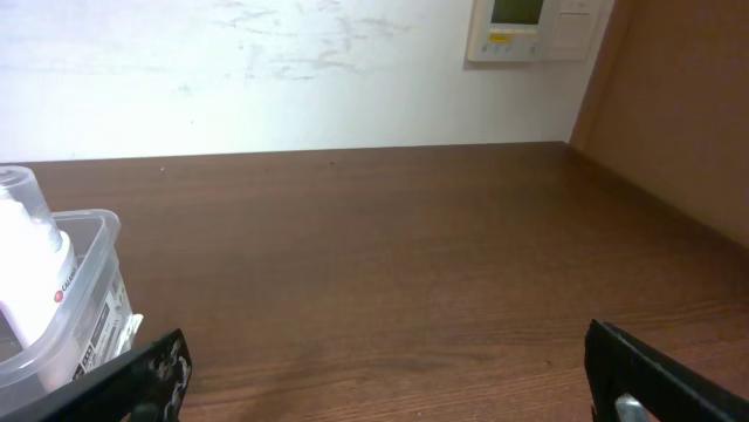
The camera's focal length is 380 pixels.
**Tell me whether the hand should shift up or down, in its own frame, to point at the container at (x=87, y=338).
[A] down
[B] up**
[A]

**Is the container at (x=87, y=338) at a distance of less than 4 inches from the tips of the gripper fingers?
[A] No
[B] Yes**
[A]

